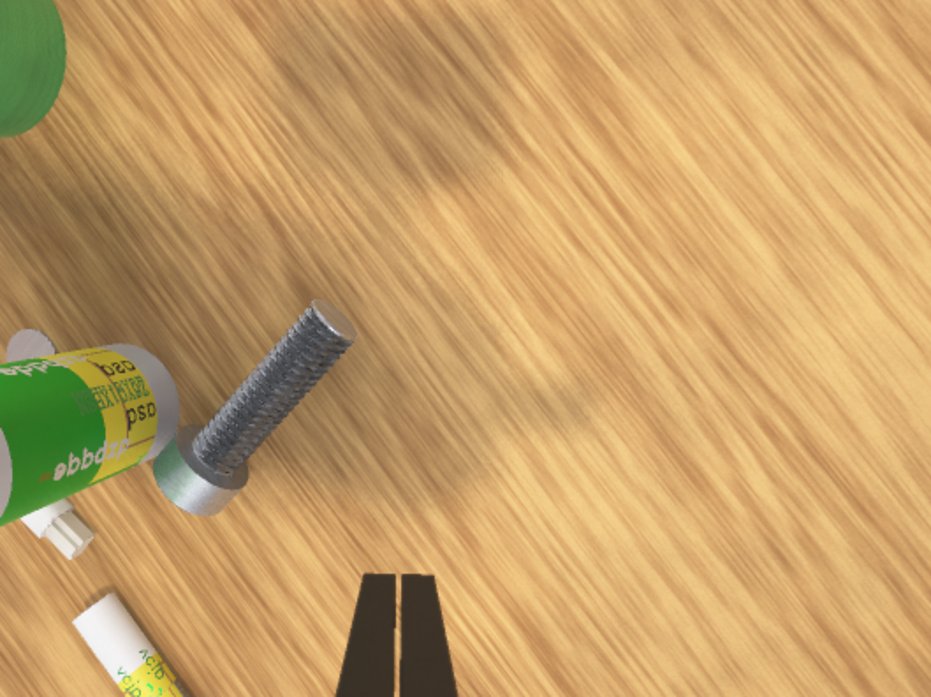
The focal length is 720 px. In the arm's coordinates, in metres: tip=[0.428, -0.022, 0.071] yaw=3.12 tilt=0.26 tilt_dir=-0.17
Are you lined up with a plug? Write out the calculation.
Plug: pixel (60, 527)
Going straight down, the gripper lands at: (501, 441)
Gap right in the picture ~ -0.174 m
Gap up in the picture ~ -0.049 m
Picture right, in the arm's axes = (cos(yaw), sin(yaw)) = (cos(3.12), sin(3.12)) = (-1.000, 0.022)
Picture up, in the arm's axes = (-sin(yaw), cos(yaw)) = (-0.022, -1.000)
Move = gap right * picture right + gap up * picture up = -0.174 * (-1.000, 0.022) + (-0.049) * (-0.022, -1.000) = (0.175, 0.045) m
Target = tip + move = (0.428, -0.022) + (0.175, 0.045) = (0.603, 0.023) m
Distance to move = sqrt(0.175**2 + 0.045**2) = 0.181 m
Lined up (within 0.02 m)? 0.181 >= 0.02, so no
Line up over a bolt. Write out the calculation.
Bolt: pixel (250, 414)
Going straight down, the gripper lands at: (501, 441)
Gap right in the picture ~ -0.081 m
Gap up in the picture ~ 0.008 m
Picture right, in the arm's axes = (cos(yaw), sin(yaw)) = (cos(3.12), sin(3.12)) = (-1.000, 0.022)
Picture up, in the arm's axes = (-sin(yaw), cos(yaw)) = (-0.022, -1.000)
Move = gap right * picture right + gap up * picture up = -0.081 * (-1.000, 0.022) + 0.008 * (-0.022, -1.000) = (0.081, -0.010) m
Target = tip + move = (0.428, -0.022) + (0.081, -0.010) = (0.509, -0.032) m
Distance to move = sqrt(0.081**2 + (-0.010)**2) = 0.082 m
Lined up to begin with (within 0.02 m)? 0.082 >= 0.02, so no
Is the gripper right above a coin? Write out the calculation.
Coin: pixel (30, 345)
Going straight down, the gripper lands at: (501, 441)
Gap right in the picture ~ -0.191 m
Gap up in the picture ~ 0.023 m
Picture right, in the arm's axes = (cos(yaw), sin(yaw)) = (cos(3.12), sin(3.12)) = (-1.000, 0.022)
Picture up, in the arm's axes = (-sin(yaw), cos(yaw)) = (-0.022, -1.000)
Move = gap right * picture right + gap up * picture up = -0.191 * (-1.000, 0.022) + 0.023 * (-0.022, -1.000) = (0.190, -0.027) m
Target = tip + move = (0.428, -0.022) + (0.190, -0.027) = (0.618, -0.049) m
Distance to move = sqrt(0.190**2 + (-0.027)**2) = 0.192 m
Lined up (within 0.02 m)? 0.192 >= 0.02, so no
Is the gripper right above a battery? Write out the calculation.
Battery: pixel (139, 673)
Going straight down, the gripper lands at: (501, 441)
Gap right in the picture ~ -0.136 m
Gap up in the picture ~ -0.103 m
Picture right, in the arm's axes = (cos(yaw), sin(yaw)) = (cos(3.12), sin(3.12)) = (-1.000, 0.022)
Picture up, in the arm's axes = (-sin(yaw), cos(yaw)) = (-0.022, -1.000)
Move = gap right * picture right + gap up * picture up = -0.136 * (-1.000, 0.022) + (-0.103) * (-0.022, -1.000) = (0.138, 0.100) m
Target = tip + move = (0.428, -0.022) + (0.138, 0.100) = (0.566, 0.078) m
Distance to move = sqrt(0.138**2 + 0.100**2) = 0.170 m
Lined up (within 0.02 m)? 0.170 >= 0.02, so no
